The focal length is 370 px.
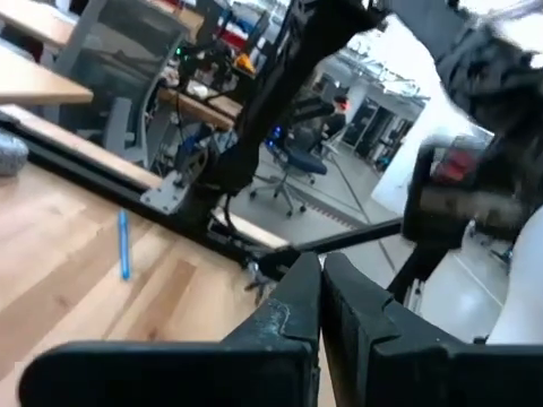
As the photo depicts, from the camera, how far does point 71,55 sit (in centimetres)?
126.3

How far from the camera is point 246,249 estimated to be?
1.931ft

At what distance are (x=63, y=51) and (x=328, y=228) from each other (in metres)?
2.904

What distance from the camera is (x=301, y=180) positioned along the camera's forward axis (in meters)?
4.263

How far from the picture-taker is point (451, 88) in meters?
0.276

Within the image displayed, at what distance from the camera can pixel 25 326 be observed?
31.7cm

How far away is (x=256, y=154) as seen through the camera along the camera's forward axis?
1.803ft

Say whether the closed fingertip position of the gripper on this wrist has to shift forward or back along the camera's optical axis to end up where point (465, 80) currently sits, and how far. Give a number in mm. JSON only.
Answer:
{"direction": "forward", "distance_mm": 155}

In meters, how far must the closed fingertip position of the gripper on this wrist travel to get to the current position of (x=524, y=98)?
0.219

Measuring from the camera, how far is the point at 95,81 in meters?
1.396

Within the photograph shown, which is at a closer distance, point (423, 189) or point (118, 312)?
point (423, 189)

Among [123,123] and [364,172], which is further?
[364,172]

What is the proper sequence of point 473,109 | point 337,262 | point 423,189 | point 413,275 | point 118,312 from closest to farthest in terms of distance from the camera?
1. point 337,262
2. point 423,189
3. point 473,109
4. point 118,312
5. point 413,275

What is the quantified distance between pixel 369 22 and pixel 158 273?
0.407 meters

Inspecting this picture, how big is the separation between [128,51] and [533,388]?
1.646 metres

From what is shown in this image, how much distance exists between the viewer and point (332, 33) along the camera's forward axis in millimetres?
450

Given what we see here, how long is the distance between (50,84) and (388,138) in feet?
14.539

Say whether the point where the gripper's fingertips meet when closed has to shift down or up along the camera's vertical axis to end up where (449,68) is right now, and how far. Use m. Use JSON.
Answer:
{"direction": "up", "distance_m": 0.126}

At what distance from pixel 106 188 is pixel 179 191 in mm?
133

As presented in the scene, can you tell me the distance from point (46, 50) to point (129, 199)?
1513 mm

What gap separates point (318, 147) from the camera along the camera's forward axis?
11.798 ft

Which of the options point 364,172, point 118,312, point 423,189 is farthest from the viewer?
point 364,172

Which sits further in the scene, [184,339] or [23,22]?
[23,22]

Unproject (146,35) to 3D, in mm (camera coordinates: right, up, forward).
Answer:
(-485, 654, 1448)

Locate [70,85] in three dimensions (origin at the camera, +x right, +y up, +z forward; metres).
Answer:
(-0.585, 0.345, 1.094)

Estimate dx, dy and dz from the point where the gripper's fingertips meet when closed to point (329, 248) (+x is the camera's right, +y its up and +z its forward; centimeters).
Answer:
(7.7, -5.1, 46.7)

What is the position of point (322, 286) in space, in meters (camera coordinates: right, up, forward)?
(0.012, -0.020, 0.085)
